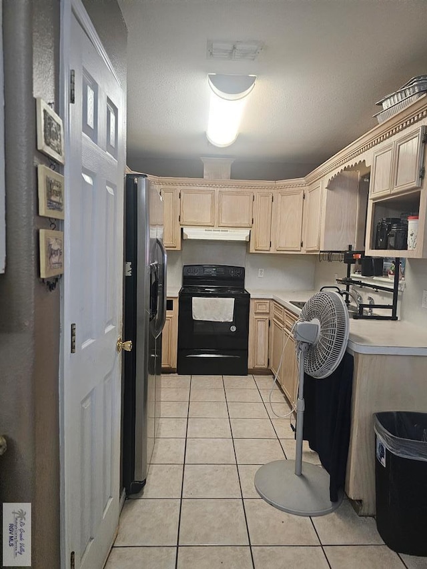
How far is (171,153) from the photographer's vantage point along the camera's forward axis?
4.12 metres

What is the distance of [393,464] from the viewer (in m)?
1.59

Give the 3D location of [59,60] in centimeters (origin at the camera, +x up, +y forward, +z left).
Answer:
(63, 99, 43)

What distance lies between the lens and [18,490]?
0.91 m

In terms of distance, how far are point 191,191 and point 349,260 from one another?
6.37ft

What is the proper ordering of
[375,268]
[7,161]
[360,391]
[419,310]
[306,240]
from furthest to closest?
[306,240]
[375,268]
[419,310]
[360,391]
[7,161]

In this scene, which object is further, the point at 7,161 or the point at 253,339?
the point at 253,339

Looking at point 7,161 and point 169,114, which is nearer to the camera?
point 7,161

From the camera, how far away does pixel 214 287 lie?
14.0 feet

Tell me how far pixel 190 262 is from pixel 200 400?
1794 millimetres

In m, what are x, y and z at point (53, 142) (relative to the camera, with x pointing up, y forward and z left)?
(0.37, 0.93, 0.42)

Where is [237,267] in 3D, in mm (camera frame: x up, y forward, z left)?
(217, 4410, -305)

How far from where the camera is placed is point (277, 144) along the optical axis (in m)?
3.66

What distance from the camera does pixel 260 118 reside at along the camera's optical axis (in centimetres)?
295

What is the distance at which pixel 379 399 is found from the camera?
183cm

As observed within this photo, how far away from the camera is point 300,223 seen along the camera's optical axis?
395 centimetres

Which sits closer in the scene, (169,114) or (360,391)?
(360,391)

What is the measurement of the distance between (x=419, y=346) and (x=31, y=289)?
181 cm

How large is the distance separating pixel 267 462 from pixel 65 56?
7.77 feet

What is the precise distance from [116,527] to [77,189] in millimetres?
1574

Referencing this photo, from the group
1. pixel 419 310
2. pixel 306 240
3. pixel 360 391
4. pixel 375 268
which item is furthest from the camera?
pixel 306 240

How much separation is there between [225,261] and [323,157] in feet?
5.55

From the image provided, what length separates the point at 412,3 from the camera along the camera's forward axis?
5.21 ft
